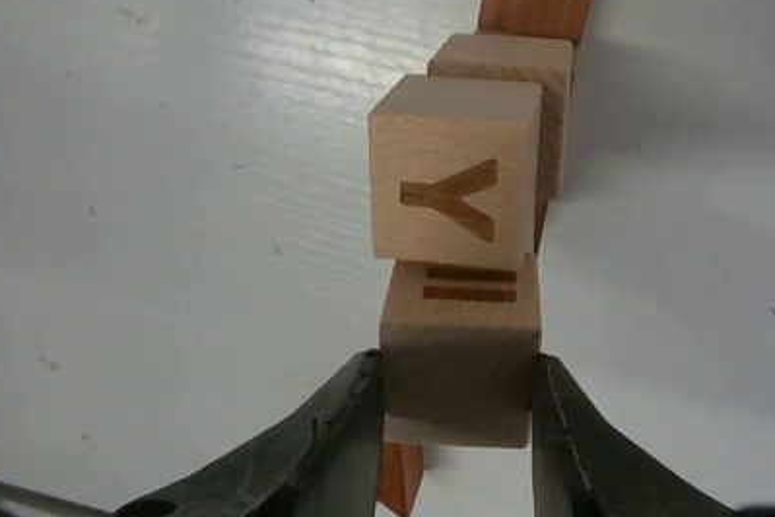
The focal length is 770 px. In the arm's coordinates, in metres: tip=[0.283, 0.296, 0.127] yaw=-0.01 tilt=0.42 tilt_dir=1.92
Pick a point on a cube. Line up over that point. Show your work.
Cube: pixel (455, 372)
Where the gripper would land: (458, 374)
Error right in the picture ≈ 0.000 m
Error up in the picture ≈ 0.002 m
Picture right, in the arm's axes = (cos(yaw), sin(yaw)) = (cos(-0.01), sin(-0.01)) = (1.000, -0.010)
Picture up, in the arm's axes = (-sin(yaw), cos(yaw)) = (0.010, 1.000)
Move = error right × picture right + error up × picture up = 0.000 × (1.000, -0.010) + 0.002 × (0.010, 1.000) = (0.000, 0.002) m
New position = tip + move = (0.283, 0.296) + (0.000, 0.002) = (0.283, 0.298) m
Distance to move = √(0.000² + 0.002²) = 0.002 m
Lined up to begin with (within 0.02 m)? 0.002 < 0.02, so yes
